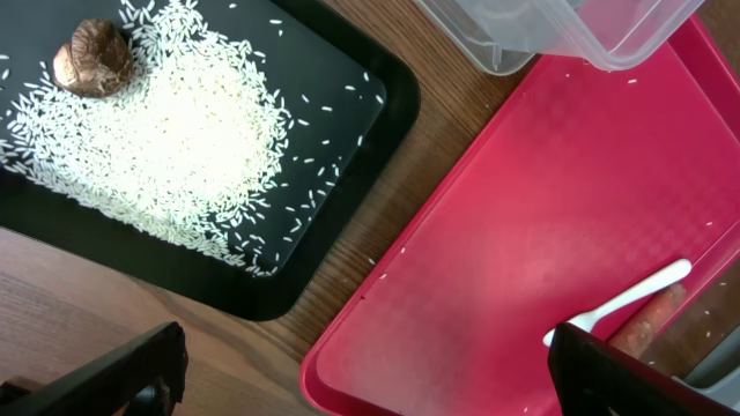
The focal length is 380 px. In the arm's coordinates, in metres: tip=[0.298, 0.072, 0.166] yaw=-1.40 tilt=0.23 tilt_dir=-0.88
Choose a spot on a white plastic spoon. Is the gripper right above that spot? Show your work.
White plastic spoon: at (674, 272)
Going straight down, the gripper lands at: (319, 172)
Offset right in the picture ~ 0.334 m
Offset up in the picture ~ -0.109 m
Picture right, in the arm's axes = (cos(yaw), sin(yaw)) = (cos(-1.40), sin(-1.40)) = (0.170, -0.985)
Picture up, in the arm's axes = (-sin(yaw), cos(yaw)) = (0.985, 0.170)
Move = offset right * picture right + offset up * picture up = 0.334 * (0.170, -0.985) + (-0.109) * (0.985, 0.170) = (-0.051, -0.348) m
Goal = tip + move = (0.298, 0.072) + (-0.051, -0.348) = (0.247, -0.276) m
Length of the move = sqrt((-0.051)**2 + (-0.348)**2) = 0.352 m
Lined up (within 0.02 m)? 0.352 >= 0.02, so no
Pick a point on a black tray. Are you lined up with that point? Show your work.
Black tray: at (44, 215)
Going straight down, the gripper lands at: (319, 172)
Offset right in the picture ~ -0.164 m
Offset up in the picture ~ -0.016 m
Picture right, in the arm's axes = (cos(yaw), sin(yaw)) = (cos(-1.40), sin(-1.40)) = (0.170, -0.985)
Picture up, in the arm's axes = (-sin(yaw), cos(yaw)) = (0.985, 0.170)
Move = offset right * picture right + offset up * picture up = -0.164 * (0.170, -0.985) + (-0.016) * (0.985, 0.170) = (-0.044, 0.159) m
Goal = tip + move = (0.298, 0.072) + (-0.044, 0.159) = (0.254, 0.231) m
Length of the move = sqrt((-0.044)**2 + 0.159**2) = 0.165 m
Lined up (within 0.02 m)? 0.165 >= 0.02, so no
